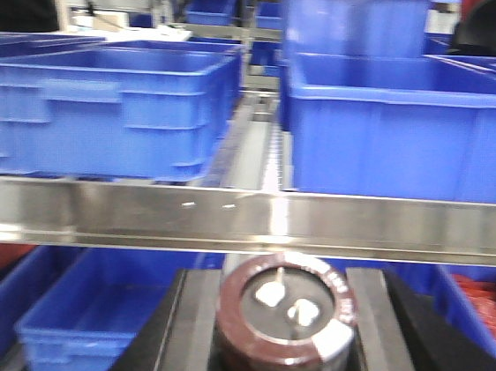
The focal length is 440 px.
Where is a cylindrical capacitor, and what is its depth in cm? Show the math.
Location: (287, 307)
Opposite edges: (219, 330), (353, 330)
Size in the image = 353 - 219 = 134 px
Real size ≈ 2.6 cm
Distance = focal length × real size / size in the image = 440 × 2.6 / 134 = 8.5 cm
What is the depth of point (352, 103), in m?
0.557
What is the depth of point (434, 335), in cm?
8.3
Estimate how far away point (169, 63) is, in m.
1.045
